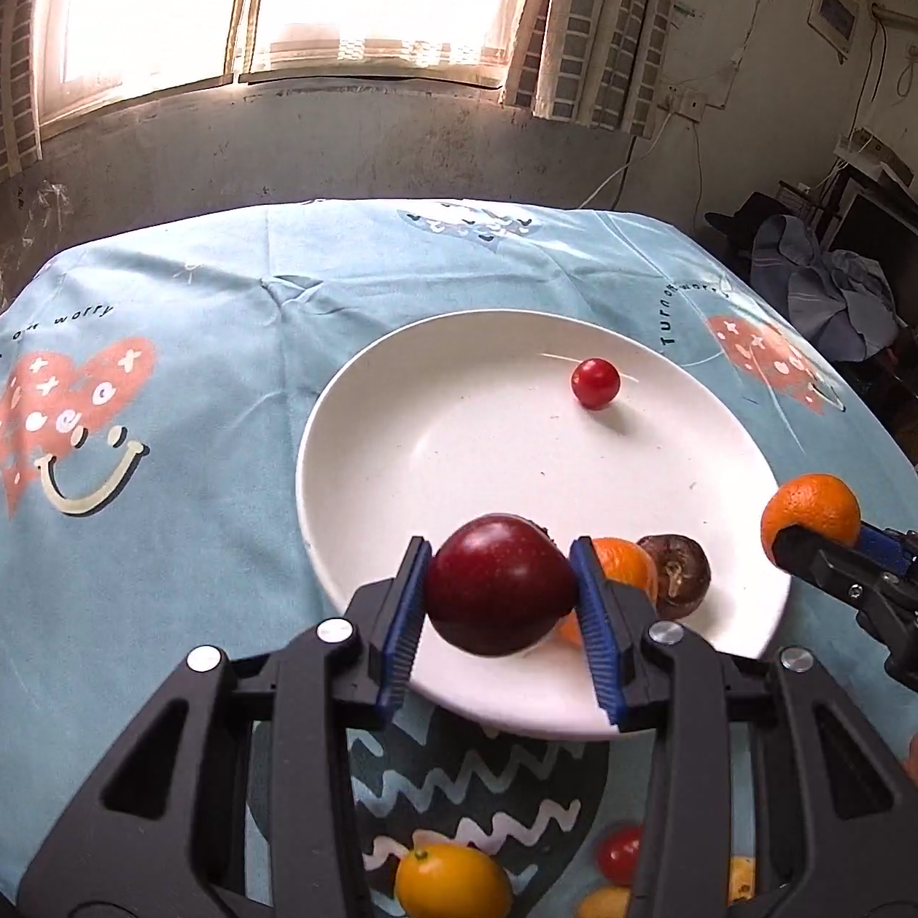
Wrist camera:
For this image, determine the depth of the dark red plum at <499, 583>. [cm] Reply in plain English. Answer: The camera sees the dark red plum at <499, 583> at a depth of 9.9 centimeters.
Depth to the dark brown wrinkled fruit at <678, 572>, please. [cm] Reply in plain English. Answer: The distance between the lens and the dark brown wrinkled fruit at <678, 572> is 18.3 centimeters.
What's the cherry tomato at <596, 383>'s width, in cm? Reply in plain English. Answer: To fit around the cherry tomato at <596, 383>, the fingers should spread 3.1 centimeters.
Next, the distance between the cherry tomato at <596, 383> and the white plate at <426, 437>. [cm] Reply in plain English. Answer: The distance separating the cherry tomato at <596, 383> and the white plate at <426, 437> is roughly 10.7 centimeters.
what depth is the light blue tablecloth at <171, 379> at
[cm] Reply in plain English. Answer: The light blue tablecloth at <171, 379> is at a depth of 21.5 centimeters.
